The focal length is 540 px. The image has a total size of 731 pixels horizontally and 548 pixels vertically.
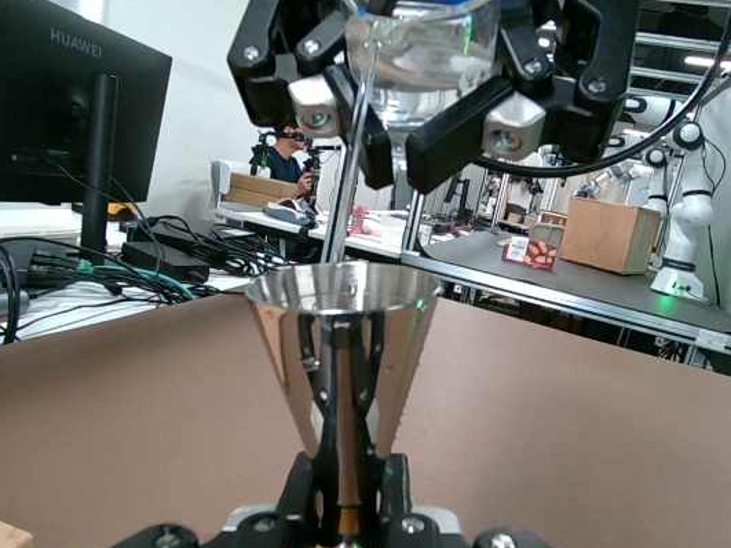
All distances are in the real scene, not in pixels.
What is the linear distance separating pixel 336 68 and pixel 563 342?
0.983m

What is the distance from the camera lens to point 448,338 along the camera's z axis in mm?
960

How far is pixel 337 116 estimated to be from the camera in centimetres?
23.1

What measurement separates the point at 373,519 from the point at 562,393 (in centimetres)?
72.8

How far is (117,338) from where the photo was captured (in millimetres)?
679

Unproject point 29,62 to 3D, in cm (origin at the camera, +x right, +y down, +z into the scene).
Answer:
(-51.9, -32.6, 84.2)

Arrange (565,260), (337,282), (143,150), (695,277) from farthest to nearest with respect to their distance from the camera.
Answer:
(565,260), (695,277), (143,150), (337,282)

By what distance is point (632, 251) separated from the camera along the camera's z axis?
8.527ft

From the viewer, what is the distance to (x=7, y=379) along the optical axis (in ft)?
1.733

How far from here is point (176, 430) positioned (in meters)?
0.494

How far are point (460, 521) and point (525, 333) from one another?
0.722 m

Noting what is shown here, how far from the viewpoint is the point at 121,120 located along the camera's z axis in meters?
1.054

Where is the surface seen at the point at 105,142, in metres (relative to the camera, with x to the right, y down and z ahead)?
(-0.444, -0.224, 0.926)

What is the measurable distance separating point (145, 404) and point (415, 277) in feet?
1.566

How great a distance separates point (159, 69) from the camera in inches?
44.79

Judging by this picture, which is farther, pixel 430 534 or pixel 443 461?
pixel 443 461

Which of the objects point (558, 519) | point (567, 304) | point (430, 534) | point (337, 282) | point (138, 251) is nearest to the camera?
point (430, 534)

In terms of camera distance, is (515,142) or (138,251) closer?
(515,142)

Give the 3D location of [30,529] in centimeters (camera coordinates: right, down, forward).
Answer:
(-21.5, 16.4, 34.5)

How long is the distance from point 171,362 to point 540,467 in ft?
1.419

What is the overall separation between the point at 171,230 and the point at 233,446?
0.797 meters

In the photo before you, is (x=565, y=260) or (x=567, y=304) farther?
(x=565, y=260)

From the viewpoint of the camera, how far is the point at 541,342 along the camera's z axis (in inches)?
41.52
